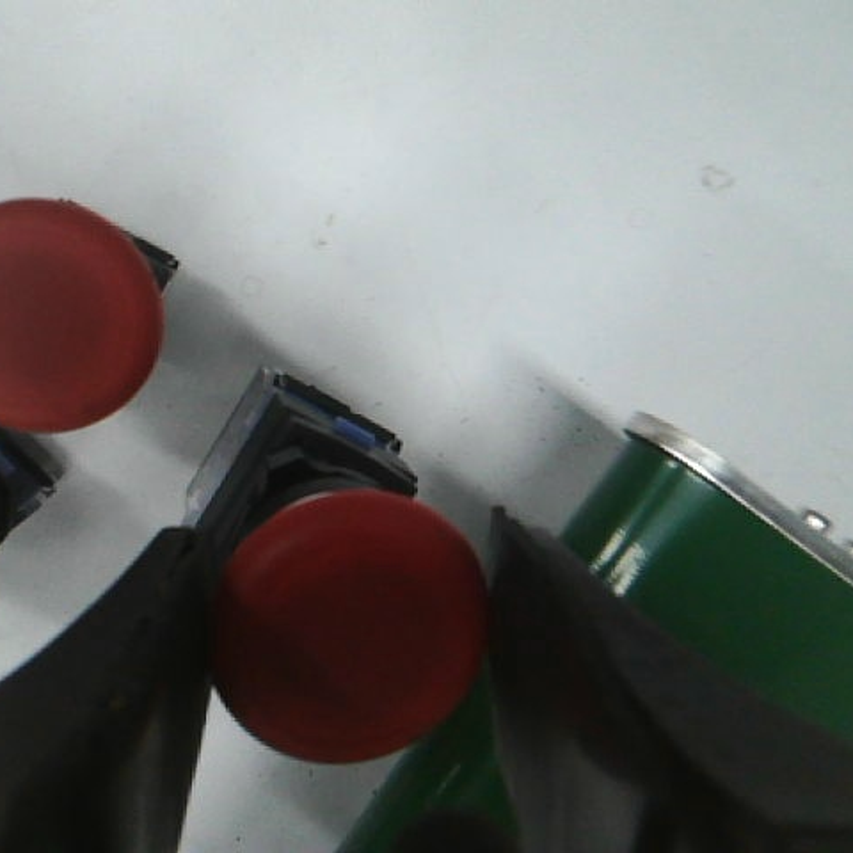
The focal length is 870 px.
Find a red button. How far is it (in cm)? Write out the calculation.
Location: (39, 318)
Edge pixels: (39, 199), (39, 430)
Size in pixels = 430 - 199 = 231 px
True size: about 3.8 cm
Distance from the camera = focal length * true size / size in pixels = 870 * 3.8 / 231 = 14.3 cm
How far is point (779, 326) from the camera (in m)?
0.248
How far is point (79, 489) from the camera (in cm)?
22.2
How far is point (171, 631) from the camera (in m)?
0.096
